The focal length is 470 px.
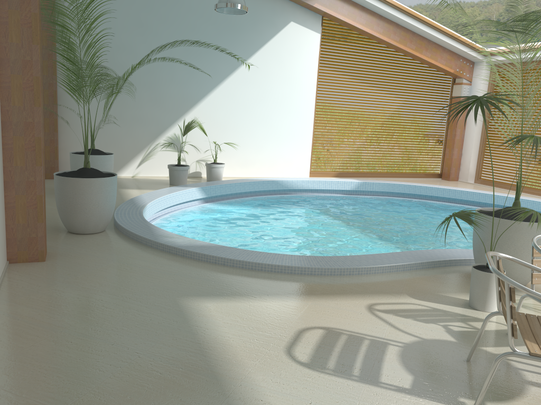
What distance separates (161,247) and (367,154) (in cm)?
1436

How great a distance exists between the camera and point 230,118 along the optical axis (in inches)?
396

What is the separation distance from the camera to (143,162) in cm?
954

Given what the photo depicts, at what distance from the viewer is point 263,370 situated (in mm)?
2645

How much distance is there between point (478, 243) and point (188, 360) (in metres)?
2.98

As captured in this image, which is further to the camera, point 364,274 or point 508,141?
point 364,274

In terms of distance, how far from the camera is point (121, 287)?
12.2ft

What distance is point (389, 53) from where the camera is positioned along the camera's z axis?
464 inches

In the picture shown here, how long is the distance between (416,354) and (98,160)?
5.79m

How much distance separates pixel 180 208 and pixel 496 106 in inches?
228

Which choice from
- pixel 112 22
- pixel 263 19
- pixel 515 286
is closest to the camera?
pixel 515 286

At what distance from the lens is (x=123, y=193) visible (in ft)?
25.2

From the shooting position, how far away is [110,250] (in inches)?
183

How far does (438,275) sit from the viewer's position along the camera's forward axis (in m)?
4.52

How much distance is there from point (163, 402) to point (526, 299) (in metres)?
3.24

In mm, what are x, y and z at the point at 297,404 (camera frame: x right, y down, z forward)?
(136, 1016, 2350)

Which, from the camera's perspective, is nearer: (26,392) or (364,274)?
(26,392)

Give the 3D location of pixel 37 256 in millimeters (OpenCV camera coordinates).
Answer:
(-2075, 477, 4168)

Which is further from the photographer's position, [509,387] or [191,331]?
[191,331]

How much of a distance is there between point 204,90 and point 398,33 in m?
4.77

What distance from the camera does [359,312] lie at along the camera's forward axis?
11.5ft

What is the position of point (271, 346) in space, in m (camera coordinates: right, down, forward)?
(0.01, 0.90, 2.92)

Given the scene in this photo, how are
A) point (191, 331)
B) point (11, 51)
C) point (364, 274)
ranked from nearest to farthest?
1. point (191, 331)
2. point (11, 51)
3. point (364, 274)
